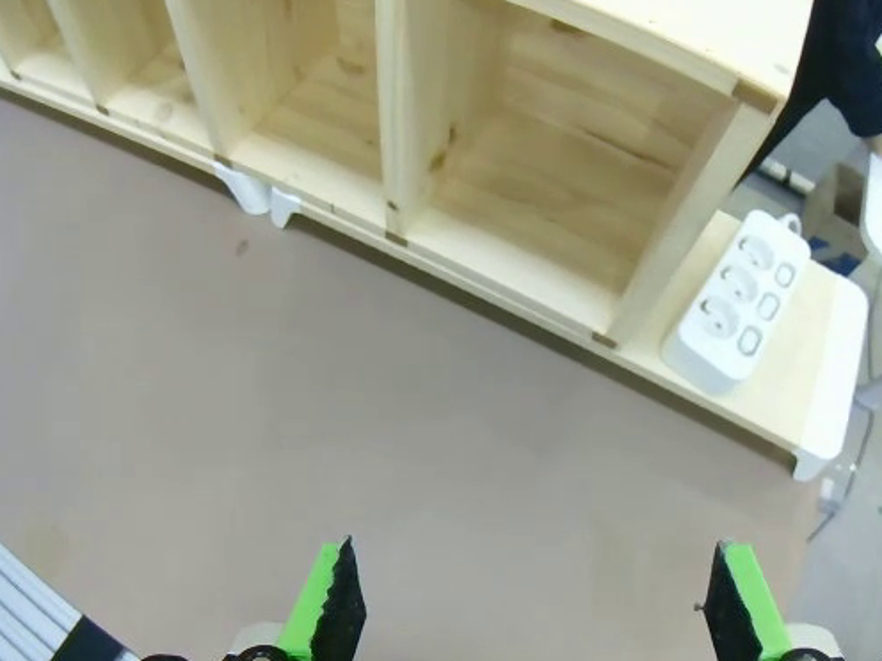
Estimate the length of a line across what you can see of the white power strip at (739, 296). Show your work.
True size ≈ 6.8 cm
Endpoints: (710, 277), (777, 322)
Size in the image = sqrt((777 - 710)^2 + (322 - 277)^2) = 81 px
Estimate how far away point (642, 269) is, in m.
0.420
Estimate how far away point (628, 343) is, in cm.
52.3
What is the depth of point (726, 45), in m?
0.261
